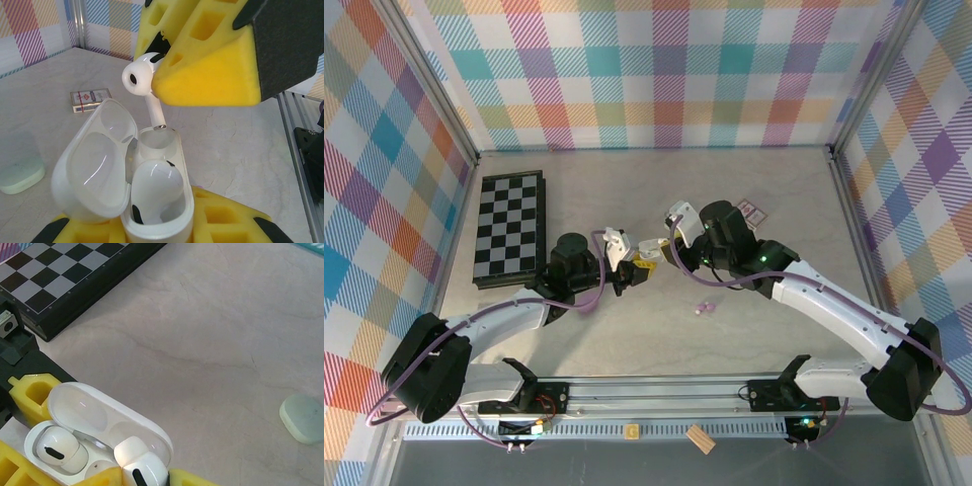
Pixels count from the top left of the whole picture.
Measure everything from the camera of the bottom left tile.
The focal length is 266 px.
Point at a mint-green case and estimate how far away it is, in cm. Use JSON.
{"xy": [306, 418], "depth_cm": 30.1}
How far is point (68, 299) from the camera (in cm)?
41.9
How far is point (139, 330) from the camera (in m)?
0.424
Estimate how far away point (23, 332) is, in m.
0.158
